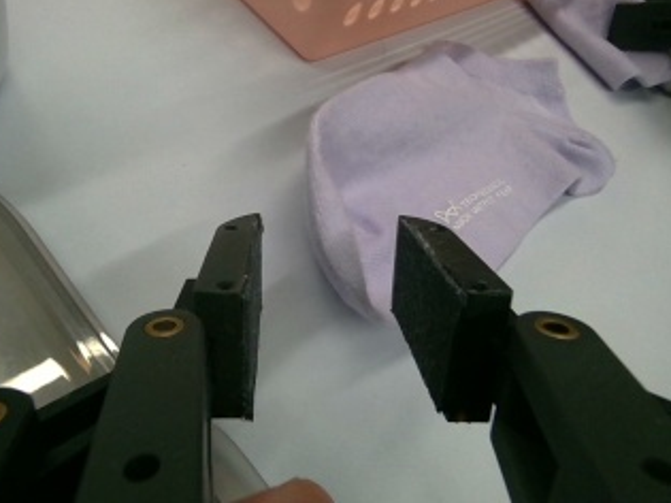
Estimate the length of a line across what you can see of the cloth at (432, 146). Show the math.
Physical size ≈ 7.7 cm
Opposite edges: (394, 72), (495, 267)
Apparent size = √((495 − 394)² + (267 − 72)²) = 220 px
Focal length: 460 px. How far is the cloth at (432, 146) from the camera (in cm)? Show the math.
Depth = focal length × physical size ÷ apparent size = 460 × 7.7 ÷ 220 = 16.1 cm
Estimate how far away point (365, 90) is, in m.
0.149
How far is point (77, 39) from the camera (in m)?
0.156
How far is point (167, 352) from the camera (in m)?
0.065
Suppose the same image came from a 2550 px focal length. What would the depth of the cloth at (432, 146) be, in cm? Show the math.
Depth = focal length × physical size ÷ apparent size = 2550 × 7.7 ÷ 220 = 89.2 cm
